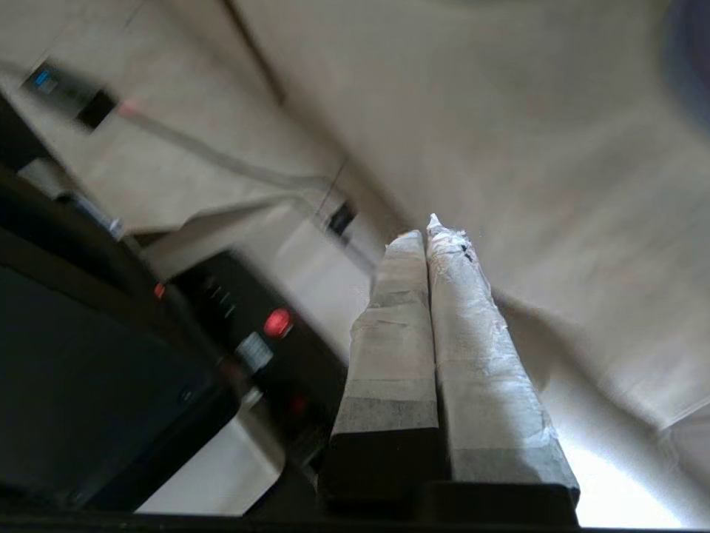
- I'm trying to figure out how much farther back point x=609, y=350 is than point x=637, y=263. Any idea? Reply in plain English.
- 7.3 cm.
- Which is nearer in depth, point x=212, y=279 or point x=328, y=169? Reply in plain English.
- Closer: point x=212, y=279
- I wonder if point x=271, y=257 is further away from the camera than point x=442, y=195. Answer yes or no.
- yes
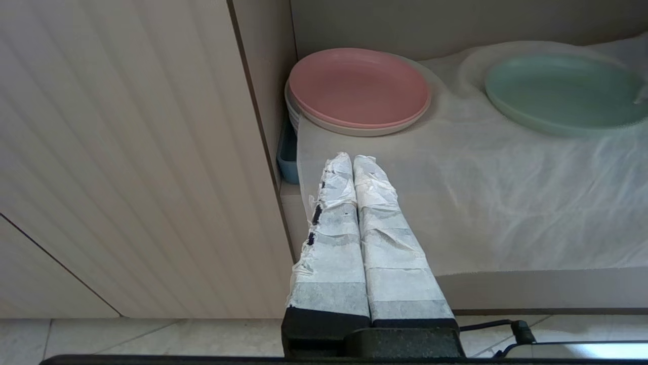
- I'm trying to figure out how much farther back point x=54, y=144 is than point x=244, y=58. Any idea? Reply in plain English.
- 6.3 cm.
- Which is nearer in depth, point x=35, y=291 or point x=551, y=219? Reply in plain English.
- Closer: point x=551, y=219
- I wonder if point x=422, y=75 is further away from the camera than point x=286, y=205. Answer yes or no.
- yes
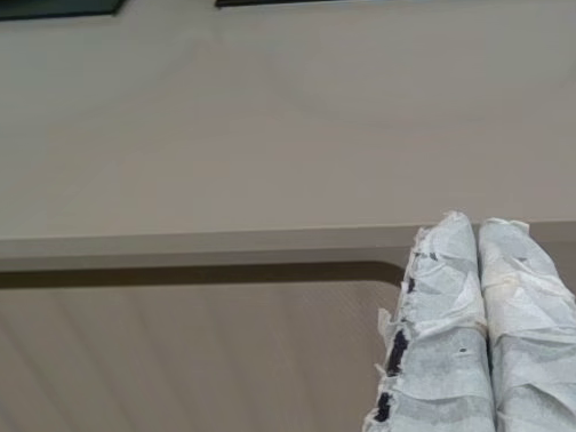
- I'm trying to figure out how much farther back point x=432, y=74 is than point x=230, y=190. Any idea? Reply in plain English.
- 6.3 cm.
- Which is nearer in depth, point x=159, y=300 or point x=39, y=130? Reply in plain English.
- Closer: point x=159, y=300
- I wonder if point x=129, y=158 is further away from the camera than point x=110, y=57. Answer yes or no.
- no
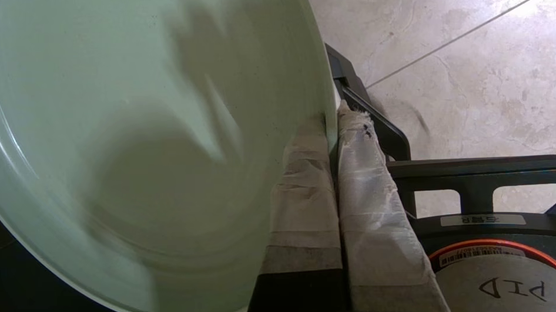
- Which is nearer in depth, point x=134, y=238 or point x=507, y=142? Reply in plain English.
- Closer: point x=134, y=238
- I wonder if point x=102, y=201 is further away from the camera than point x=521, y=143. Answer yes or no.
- no
